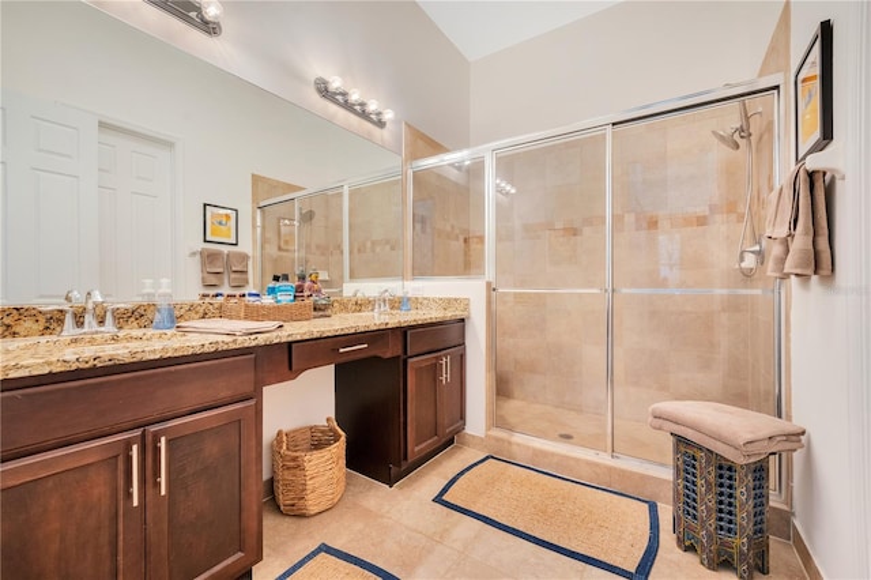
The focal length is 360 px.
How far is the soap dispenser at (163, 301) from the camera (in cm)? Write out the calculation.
Opposite edges: (164, 278), (164, 330)
Physical span ≈ 19.4 cm
Span in pixels = 330 - 278 = 52 px
Depth = focal length × physical span / span in pixels = 360 × 19.4 / 52 = 134.3 cm
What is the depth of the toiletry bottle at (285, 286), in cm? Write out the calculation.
Opposite edges: (284, 273), (284, 303)
Physical span ≈ 14.1 cm
Span in pixels = 303 - 273 = 30 px
Depth = focal length × physical span / span in pixels = 360 × 14.1 / 30 = 169.2 cm
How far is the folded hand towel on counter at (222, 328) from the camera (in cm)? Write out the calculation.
Opposite edges: (176, 324), (279, 328)
Physical span ≈ 37.0 cm
Span in pixels = √((279 - 176)² + (328 - 324)²) = 103 px
Depth = focal length × physical span / span in pixels = 360 × 37.0 / 103 = 129.3 cm
